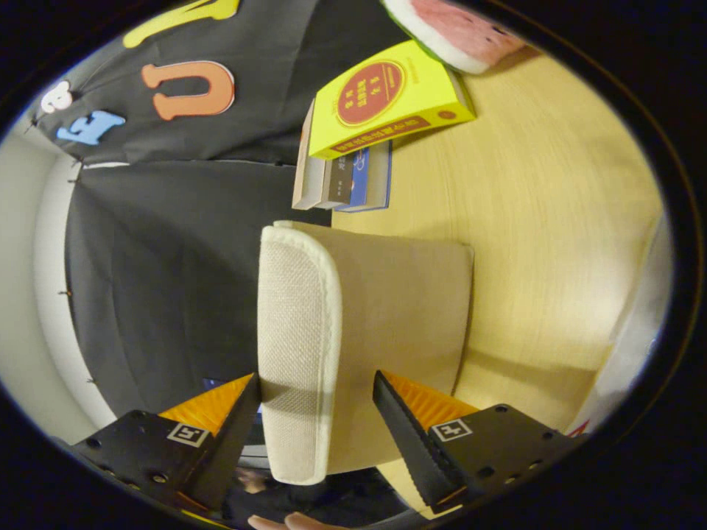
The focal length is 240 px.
distance from camera to the spot at (283, 388)?
Answer: 4.4 inches
distance from camera to the spot at (456, 305)?
Answer: 7.2 inches
distance from camera to the spot at (313, 153)?
Answer: 13.4 inches
